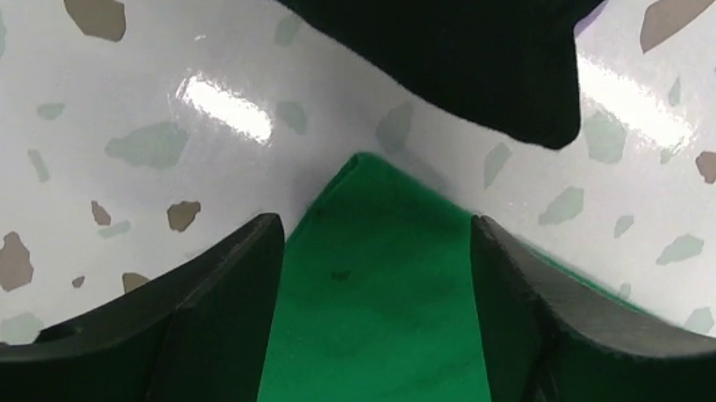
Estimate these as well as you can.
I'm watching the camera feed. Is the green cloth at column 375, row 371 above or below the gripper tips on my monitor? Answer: below
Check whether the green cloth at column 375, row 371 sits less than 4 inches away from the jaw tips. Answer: yes
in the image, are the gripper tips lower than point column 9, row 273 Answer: no
